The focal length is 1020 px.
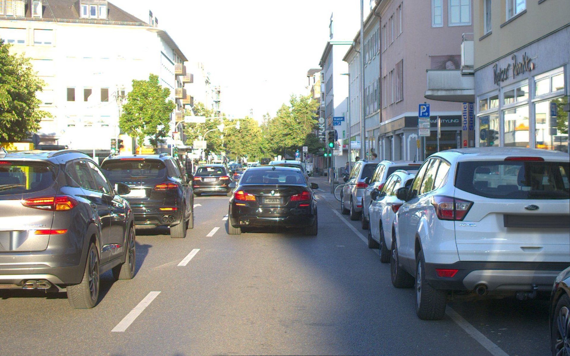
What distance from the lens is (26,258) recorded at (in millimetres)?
9667

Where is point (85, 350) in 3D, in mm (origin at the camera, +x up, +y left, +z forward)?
(-1454, 1640, 8452)

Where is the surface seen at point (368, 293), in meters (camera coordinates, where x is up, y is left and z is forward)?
(-1.41, -1.02, 12.09)

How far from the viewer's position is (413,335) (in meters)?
9.10

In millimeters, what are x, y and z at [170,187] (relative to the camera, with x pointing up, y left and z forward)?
(-242, 2177, 19625)

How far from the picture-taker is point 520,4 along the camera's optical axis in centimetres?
2897

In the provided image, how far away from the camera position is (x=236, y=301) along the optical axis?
1136 cm

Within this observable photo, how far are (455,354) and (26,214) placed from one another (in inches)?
168

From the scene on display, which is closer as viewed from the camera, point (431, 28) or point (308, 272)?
point (308, 272)

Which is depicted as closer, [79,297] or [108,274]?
[79,297]

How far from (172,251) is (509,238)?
977 centimetres

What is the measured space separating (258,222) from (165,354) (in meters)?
12.3

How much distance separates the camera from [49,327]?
9437mm

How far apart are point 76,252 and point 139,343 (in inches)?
62.8

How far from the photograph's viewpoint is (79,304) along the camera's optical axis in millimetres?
10184

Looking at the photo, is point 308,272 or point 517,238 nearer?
point 517,238

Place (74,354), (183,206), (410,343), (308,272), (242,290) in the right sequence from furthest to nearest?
(183,206) → (308,272) → (242,290) → (410,343) → (74,354)

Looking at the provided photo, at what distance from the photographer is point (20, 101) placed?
4218 cm

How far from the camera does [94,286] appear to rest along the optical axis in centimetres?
1025

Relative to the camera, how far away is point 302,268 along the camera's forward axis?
591 inches

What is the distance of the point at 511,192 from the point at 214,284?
447 centimetres

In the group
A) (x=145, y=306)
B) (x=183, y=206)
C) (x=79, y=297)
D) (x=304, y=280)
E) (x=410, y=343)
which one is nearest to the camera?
(x=410, y=343)

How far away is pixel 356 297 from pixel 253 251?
629cm
